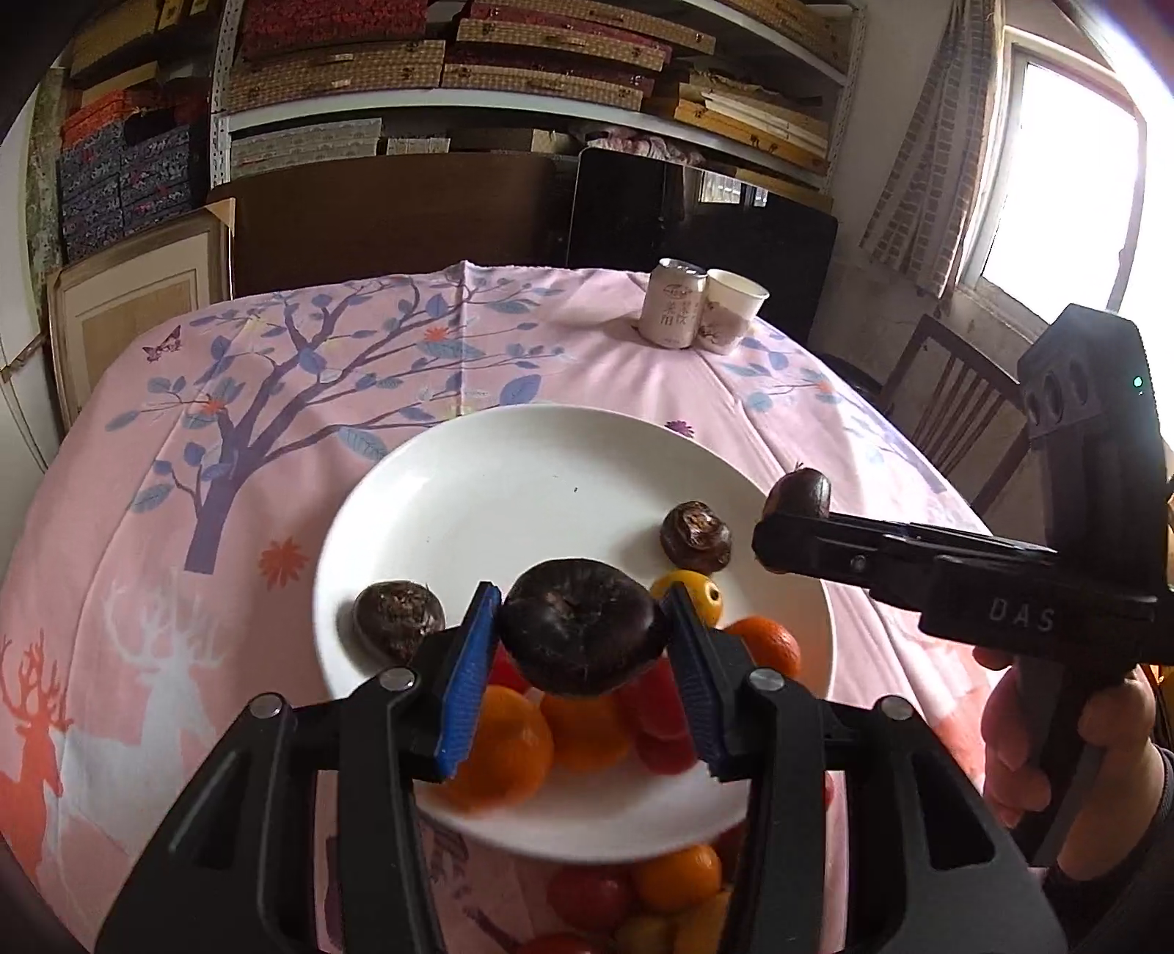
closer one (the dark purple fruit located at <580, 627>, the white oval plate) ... The dark purple fruit.
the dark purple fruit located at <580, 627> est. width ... 3.8 cm.
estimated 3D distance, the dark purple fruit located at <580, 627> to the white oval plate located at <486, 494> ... 16.5 cm.
